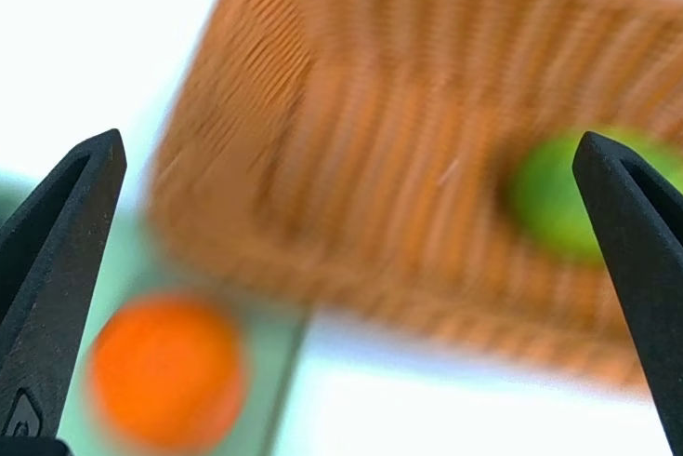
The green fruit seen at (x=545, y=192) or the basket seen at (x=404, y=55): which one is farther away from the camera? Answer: The basket.
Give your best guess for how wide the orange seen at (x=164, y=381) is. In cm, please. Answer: 7.2 centimeters.
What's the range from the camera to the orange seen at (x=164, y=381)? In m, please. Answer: 0.251 meters.
